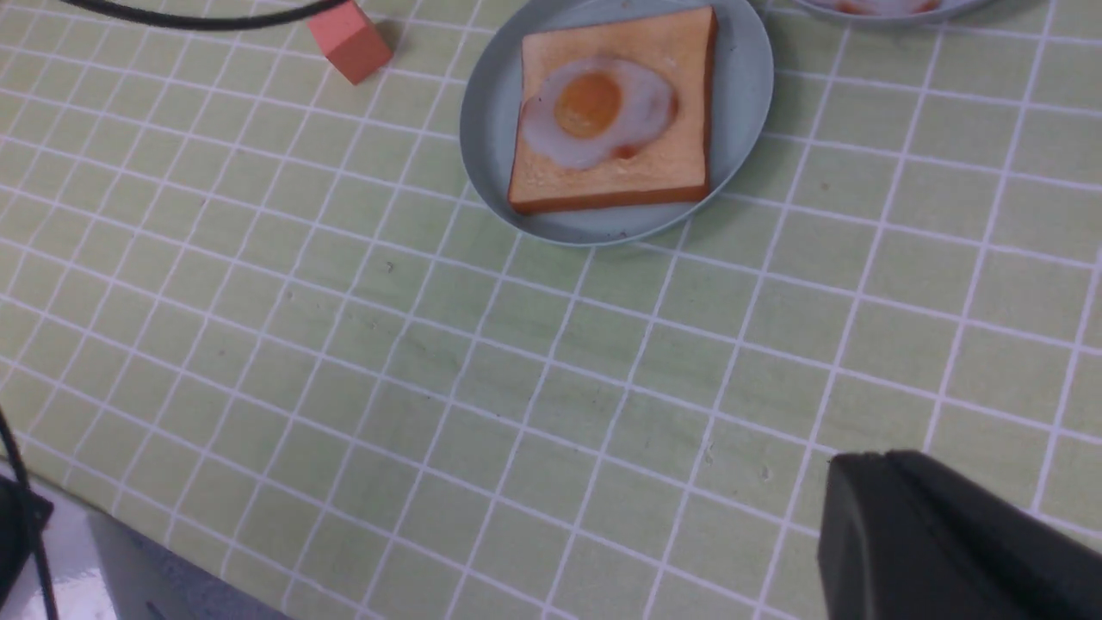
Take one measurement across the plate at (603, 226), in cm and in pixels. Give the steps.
True size ≈ 18.1 cm
Opposite edges: (461, 123), (764, 123)
Apparent size = 764 - 461 = 303 px
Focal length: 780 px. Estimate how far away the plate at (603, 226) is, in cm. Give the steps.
Distance from the camera = focal length · true size / apparent size = 780 · 18.1 / 303 = 46.6 cm
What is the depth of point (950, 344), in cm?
37.0
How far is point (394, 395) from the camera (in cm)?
45.5
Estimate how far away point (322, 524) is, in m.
0.443
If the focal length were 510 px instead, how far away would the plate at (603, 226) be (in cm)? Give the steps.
Distance from the camera = focal length · true size / apparent size = 510 · 18.1 / 303 = 30.5 cm
